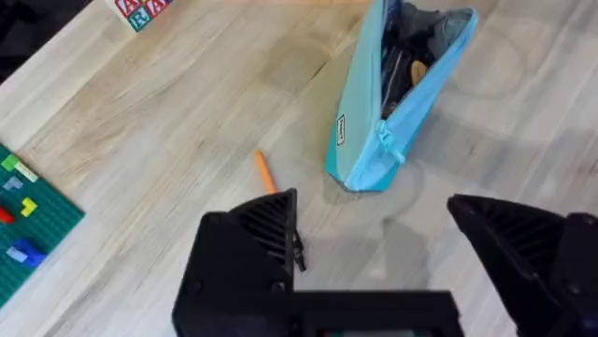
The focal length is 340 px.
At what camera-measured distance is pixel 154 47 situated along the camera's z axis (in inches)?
17.78

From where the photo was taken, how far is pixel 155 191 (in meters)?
0.398

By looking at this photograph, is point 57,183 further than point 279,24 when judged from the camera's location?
No

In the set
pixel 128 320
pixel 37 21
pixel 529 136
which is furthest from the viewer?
pixel 37 21

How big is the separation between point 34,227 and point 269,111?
298mm

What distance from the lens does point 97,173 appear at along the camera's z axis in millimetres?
404

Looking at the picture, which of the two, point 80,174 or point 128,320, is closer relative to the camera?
point 128,320

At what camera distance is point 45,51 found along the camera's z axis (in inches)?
17.76

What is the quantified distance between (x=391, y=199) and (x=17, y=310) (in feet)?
1.390

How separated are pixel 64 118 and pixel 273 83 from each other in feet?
0.867

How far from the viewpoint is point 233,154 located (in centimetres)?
41.0

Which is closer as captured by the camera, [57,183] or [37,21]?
[57,183]

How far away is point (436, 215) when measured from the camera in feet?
1.276

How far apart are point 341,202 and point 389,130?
4.27 inches

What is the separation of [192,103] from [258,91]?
0.085 metres

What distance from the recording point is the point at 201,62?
44.5cm

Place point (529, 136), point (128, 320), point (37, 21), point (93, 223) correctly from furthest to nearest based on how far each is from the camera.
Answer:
point (37, 21)
point (529, 136)
point (93, 223)
point (128, 320)

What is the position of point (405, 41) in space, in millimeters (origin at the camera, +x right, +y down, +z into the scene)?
(136, -163, 426)

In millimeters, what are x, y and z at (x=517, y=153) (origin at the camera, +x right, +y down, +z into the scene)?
(266, -23, 410)

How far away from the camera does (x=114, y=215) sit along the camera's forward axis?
0.390 metres

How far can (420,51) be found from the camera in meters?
0.414

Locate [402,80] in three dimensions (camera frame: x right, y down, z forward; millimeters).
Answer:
(125, -109, 404)

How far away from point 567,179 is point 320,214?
0.967ft
